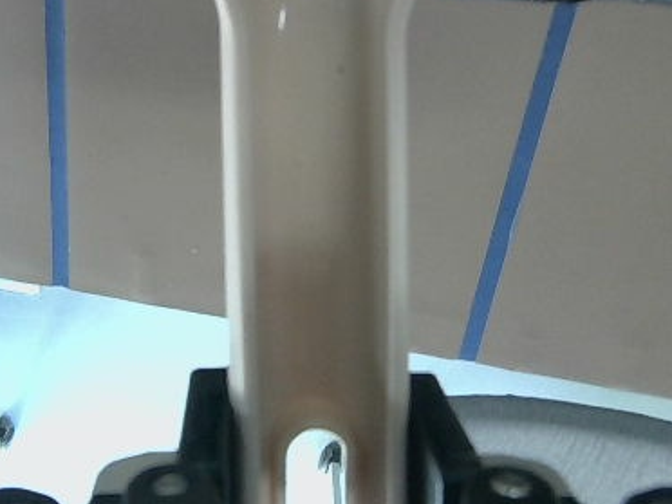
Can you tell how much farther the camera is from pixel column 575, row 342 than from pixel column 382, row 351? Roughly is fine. Just about 32 cm.
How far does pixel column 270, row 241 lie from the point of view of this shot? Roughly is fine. Around 14 cm.
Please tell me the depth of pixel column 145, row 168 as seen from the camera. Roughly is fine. Looks like 43 cm.
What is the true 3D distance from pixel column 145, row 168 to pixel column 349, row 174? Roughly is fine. 32 cm
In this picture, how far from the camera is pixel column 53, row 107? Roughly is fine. Maybe 42 cm.
